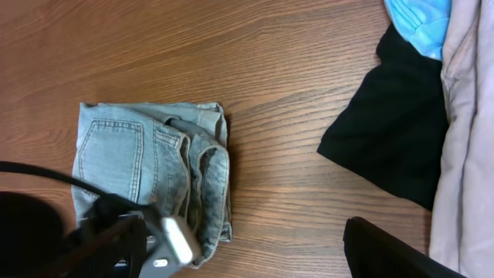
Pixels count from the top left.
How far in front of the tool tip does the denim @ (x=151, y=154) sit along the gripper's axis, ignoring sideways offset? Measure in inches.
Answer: 8.9 inches.
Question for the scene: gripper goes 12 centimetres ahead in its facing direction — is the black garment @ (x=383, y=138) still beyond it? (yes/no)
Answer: Yes.
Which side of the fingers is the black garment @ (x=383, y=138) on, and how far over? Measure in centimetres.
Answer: Right 14.7 centimetres.
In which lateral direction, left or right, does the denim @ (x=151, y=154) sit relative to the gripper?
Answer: Left.
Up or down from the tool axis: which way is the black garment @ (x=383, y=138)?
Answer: Down.
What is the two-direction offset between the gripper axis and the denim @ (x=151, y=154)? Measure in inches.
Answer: Left 5.0 inches and down 3.6 inches.
